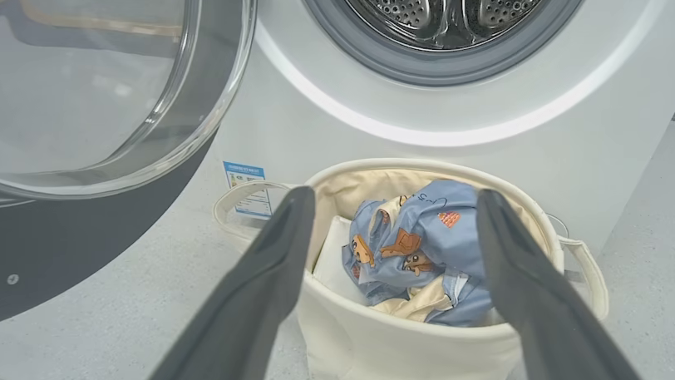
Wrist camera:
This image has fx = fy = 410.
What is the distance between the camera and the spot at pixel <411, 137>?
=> 55.8 centimetres or so.
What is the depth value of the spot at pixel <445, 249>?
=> It's about 43.3 centimetres away.
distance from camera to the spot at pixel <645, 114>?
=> Roughly 42.2 centimetres from the viewpoint.
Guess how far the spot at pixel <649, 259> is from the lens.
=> It's about 66.8 centimetres away.
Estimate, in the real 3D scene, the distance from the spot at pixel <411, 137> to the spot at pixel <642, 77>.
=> 28.9 centimetres or so.
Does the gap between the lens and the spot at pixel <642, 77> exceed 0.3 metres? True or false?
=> true
